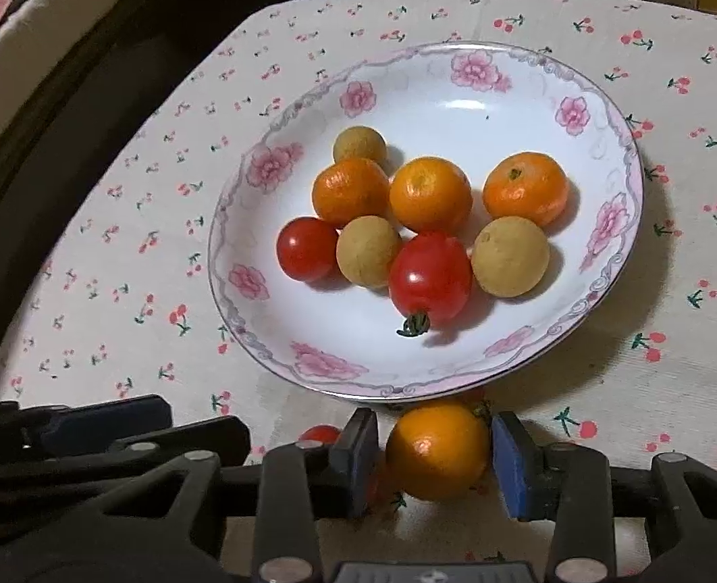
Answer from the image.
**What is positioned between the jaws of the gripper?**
A small orange citrus fruit

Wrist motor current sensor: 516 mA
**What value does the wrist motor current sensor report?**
516 mA

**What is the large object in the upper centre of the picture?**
It is a white bowl decorated with pink flowers.

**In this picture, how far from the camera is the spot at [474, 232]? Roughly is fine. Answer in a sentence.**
The image puts the spot at [474, 232] at a depth of 0.20 m.

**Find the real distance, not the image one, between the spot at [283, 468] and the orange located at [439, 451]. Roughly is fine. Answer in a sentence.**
Measured point to point, the spot at [283, 468] and the orange located at [439, 451] are 0.05 m apart.

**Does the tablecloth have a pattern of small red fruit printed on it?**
Yes, it does

